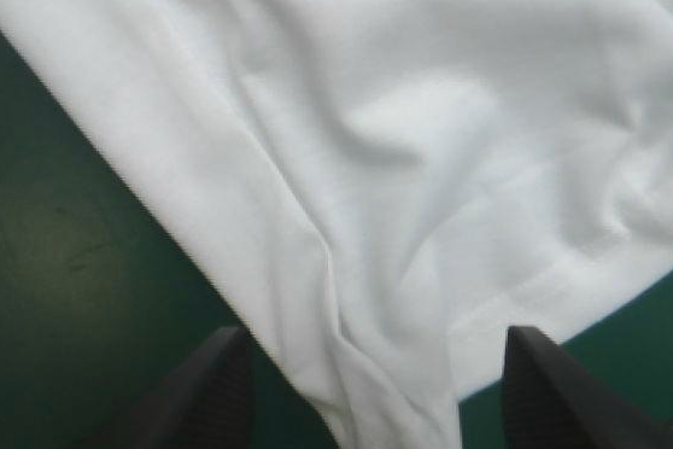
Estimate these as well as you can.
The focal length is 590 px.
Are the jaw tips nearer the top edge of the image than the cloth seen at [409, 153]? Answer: no
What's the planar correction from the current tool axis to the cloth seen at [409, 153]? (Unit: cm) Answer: right 0.7 cm, up 3.2 cm
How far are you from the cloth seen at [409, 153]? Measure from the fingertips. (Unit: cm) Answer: 5.7 cm
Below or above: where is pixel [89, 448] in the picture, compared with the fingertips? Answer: below
